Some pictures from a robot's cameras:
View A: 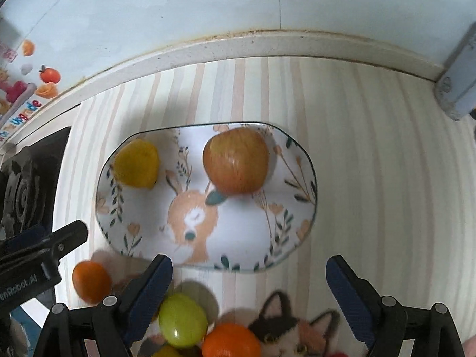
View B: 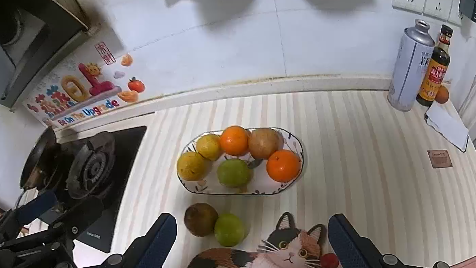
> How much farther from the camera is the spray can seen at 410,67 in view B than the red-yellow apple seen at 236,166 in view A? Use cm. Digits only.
16.2
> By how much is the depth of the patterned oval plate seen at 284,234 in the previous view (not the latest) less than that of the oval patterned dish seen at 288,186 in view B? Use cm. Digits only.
20.5
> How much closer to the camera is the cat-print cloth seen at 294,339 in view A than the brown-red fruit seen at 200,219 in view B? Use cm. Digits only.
15.6
